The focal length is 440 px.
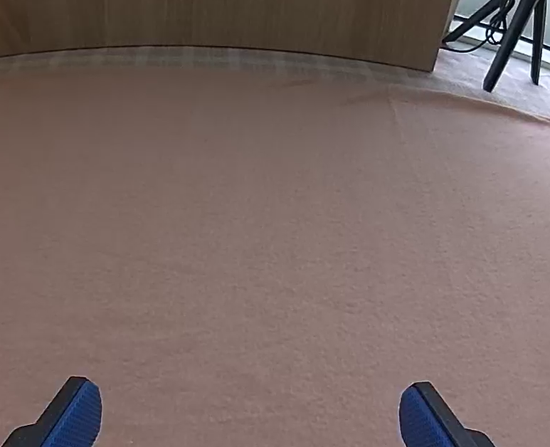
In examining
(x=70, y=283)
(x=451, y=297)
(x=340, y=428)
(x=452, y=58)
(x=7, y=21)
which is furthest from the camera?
(x=452, y=58)

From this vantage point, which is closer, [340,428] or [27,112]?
[340,428]

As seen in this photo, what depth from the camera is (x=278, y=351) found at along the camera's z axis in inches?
9.52

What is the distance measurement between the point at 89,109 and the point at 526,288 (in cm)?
39.6

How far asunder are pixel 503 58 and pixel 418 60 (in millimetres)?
118

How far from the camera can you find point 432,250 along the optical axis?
30.7 centimetres

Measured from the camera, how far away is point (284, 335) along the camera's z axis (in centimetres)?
24.9

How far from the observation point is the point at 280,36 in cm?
45.3

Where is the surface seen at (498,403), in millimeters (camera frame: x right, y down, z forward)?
(144, 111, 236)

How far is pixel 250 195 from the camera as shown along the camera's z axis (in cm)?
31.5

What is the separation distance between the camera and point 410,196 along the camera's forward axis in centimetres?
34.0

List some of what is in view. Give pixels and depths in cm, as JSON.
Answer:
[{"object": "bare cloth", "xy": [235, 238], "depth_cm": 28.9}]

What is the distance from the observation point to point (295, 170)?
0.338 metres

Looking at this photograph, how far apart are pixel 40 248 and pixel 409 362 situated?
9.78 inches

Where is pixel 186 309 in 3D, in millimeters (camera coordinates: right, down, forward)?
(-52, 50, 250)

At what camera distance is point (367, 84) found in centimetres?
44.0

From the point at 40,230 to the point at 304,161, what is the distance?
206mm

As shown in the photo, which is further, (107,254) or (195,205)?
(195,205)
